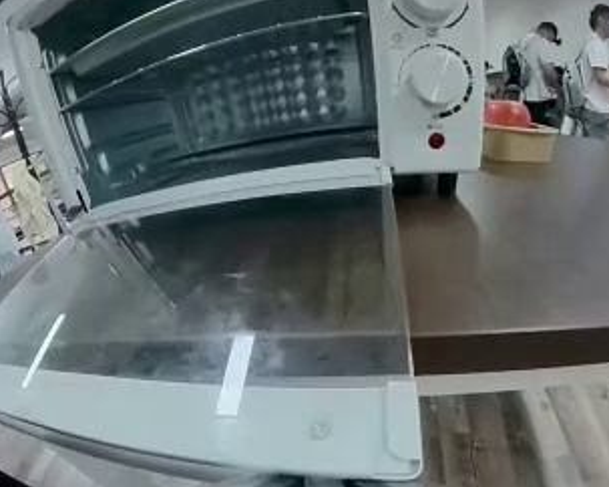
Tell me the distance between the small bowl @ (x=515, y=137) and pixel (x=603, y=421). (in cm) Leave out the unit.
102.0
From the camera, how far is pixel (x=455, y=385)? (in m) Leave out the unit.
0.118
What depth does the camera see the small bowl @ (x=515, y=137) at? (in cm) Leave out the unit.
36.5
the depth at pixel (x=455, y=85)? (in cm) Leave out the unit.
20.3
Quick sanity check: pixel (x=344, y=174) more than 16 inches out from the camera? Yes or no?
No
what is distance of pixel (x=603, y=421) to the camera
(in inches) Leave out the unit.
23.9
